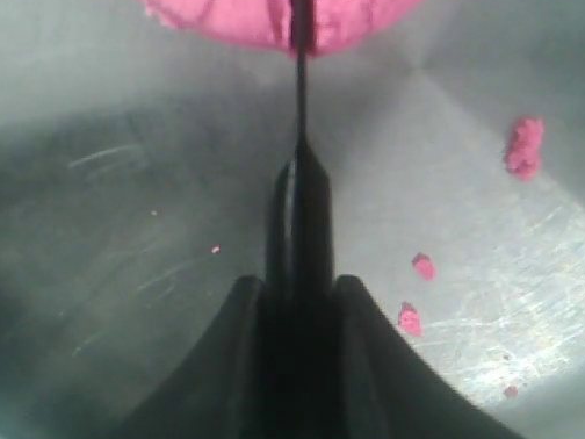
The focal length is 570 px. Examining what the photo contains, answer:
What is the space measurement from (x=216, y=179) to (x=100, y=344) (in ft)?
0.17

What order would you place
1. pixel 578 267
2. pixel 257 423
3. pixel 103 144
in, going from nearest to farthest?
pixel 257 423 < pixel 103 144 < pixel 578 267

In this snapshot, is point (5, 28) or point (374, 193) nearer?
point (5, 28)

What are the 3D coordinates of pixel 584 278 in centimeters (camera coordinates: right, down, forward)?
(7.8, 1.6, 15.4)

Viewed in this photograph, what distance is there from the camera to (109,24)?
0.367 feet

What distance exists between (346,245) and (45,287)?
0.07 m

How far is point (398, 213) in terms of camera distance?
139mm

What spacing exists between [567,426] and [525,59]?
107mm

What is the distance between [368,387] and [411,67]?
0.225 ft

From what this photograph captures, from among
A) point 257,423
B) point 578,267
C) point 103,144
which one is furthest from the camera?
point 578,267

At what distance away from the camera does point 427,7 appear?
11.9 cm

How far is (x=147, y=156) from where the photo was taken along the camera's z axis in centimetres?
12.5

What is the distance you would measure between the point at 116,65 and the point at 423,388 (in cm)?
8.4

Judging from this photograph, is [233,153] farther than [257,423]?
Yes

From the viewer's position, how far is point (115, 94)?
118mm

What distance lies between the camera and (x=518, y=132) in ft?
0.44

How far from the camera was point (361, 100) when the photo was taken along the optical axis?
12.6 cm

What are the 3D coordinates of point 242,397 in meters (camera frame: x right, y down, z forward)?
(-0.008, 0.028, 0.091)

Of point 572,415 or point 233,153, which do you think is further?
point 572,415

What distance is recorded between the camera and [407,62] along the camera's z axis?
123 mm

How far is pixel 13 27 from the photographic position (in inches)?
4.33

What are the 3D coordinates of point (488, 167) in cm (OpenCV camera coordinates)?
(4.7, -1.2, 13.7)

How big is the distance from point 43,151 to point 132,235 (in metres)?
0.03
